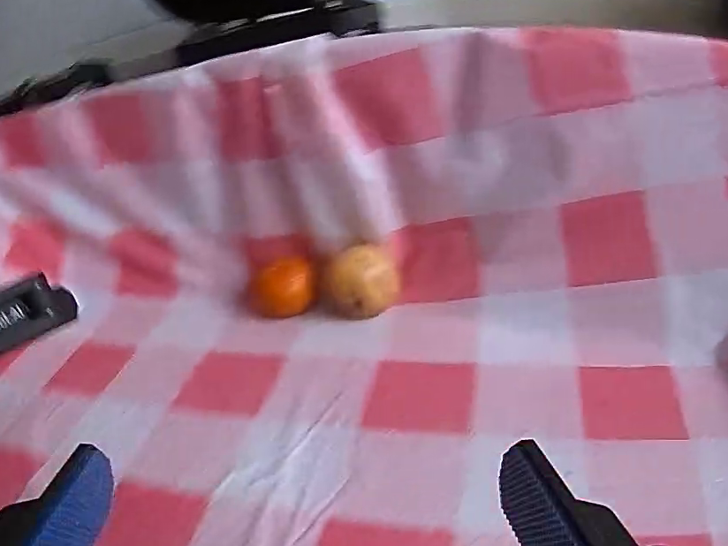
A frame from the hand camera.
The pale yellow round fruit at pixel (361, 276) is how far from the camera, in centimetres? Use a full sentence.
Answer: The distance from the camera to the pale yellow round fruit at pixel (361, 276) comes out to 33.5cm.
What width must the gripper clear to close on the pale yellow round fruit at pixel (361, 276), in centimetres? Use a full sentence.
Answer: The width across the pale yellow round fruit at pixel (361, 276) works out to 4.8cm.
